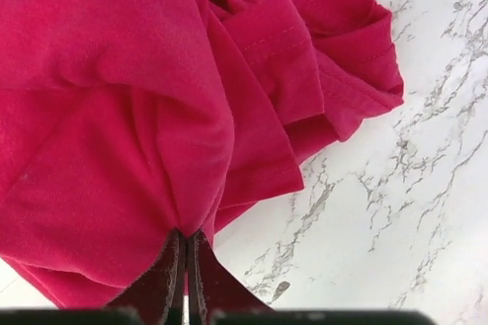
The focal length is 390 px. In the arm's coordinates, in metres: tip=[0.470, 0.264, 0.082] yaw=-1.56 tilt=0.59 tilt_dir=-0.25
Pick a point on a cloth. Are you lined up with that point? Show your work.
Cloth: at (90, 101)
Going straight down, the gripper lands at: (168, 190)
Offset right in the image ≈ -0.034 m
Offset up in the image ≈ 0.051 m
Image right, in the arm's axes = (cos(yaw), sin(yaw)) = (cos(-1.56), sin(-1.56)) = (0.011, -1.000)
Image up, in the arm's axes = (-sin(yaw), cos(yaw)) = (1.000, 0.011)
Move = offset right * image right + offset up * image up = -0.034 * (0.011, -1.000) + 0.051 * (1.000, 0.011) = (0.051, 0.035) m
New position = tip + move = (0.470, 0.264) + (0.051, 0.035) = (0.521, 0.299) m
Distance to move = sqrt(0.051^2 + 0.035^2) = 0.062 m
Lined up (within 0.02 m)? 0.062 >= 0.02, so no
